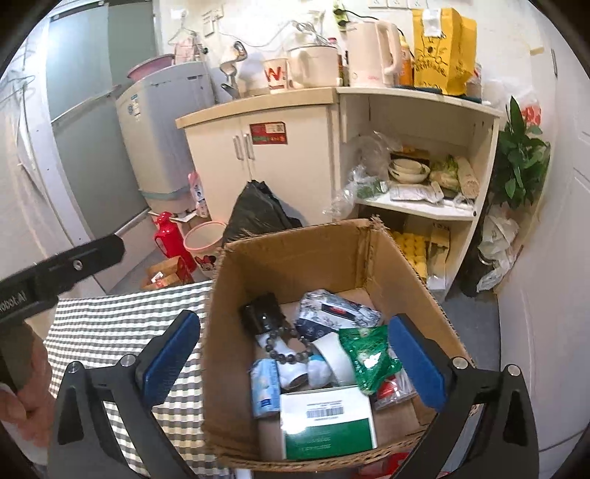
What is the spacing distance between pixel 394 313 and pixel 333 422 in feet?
0.56

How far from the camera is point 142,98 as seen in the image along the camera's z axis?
0.70 metres

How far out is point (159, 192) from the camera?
105.7cm

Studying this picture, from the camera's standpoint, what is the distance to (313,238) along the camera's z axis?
319 millimetres

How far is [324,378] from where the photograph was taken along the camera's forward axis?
0.793 feet

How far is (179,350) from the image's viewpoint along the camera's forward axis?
8.3cm

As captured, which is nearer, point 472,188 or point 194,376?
point 194,376

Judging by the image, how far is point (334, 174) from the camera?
690 mm

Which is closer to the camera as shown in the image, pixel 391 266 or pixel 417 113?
pixel 391 266

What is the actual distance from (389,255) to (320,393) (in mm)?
189

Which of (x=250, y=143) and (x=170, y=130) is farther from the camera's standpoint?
(x=170, y=130)

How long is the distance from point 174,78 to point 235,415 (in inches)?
50.20

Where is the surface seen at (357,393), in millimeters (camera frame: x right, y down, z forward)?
(64, 149, 192)

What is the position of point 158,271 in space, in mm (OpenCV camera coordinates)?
(-601, 103, 870)

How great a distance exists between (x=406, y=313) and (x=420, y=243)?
2.562 feet

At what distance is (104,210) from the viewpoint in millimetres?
1035

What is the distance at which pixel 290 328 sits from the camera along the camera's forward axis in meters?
0.34
